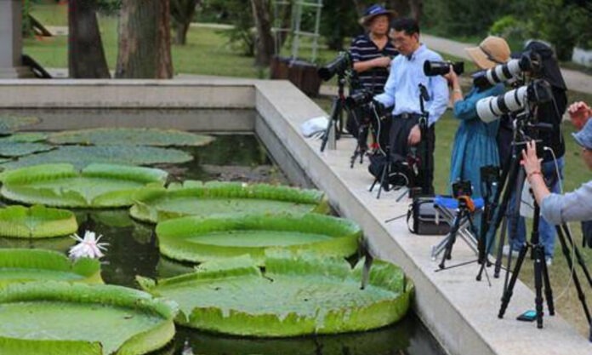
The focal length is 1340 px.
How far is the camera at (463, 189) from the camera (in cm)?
644.1
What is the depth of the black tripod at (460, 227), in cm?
641.0
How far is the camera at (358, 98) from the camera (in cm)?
919.5
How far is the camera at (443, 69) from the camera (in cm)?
764.8
